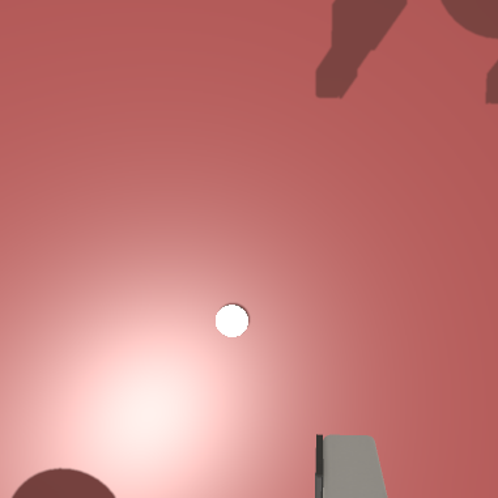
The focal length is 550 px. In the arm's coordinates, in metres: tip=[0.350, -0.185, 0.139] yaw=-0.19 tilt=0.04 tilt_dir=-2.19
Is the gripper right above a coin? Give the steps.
Coin: pixel (232, 320)
Spot straight below the gripper: (262, 284)
Gap right in the image ≈ -0.020 m
Gap up in the image ≈ -0.025 m
Image right, in the arm's axes = (cos(yaw), sin(yaw)) = (cos(-0.19), sin(-0.19)) = (0.982, -0.189)
Image up, in the arm's axes = (-sin(yaw), cos(yaw)) = (0.189, 0.982)
Move = gap right × image right + gap up × image up = -0.020 × (0.982, -0.189) + (-0.025) × (0.189, 0.982) = (-0.024, -0.021) m
New position = tip + move = (0.350, -0.185) + (-0.024, -0.021) = (0.326, -0.206) m
Length of the move = √((-0.024)² + (-0.021)²) = 0.032 m
Lined up (within 0.02 m)? 0.032 ≥ 0.02, so no
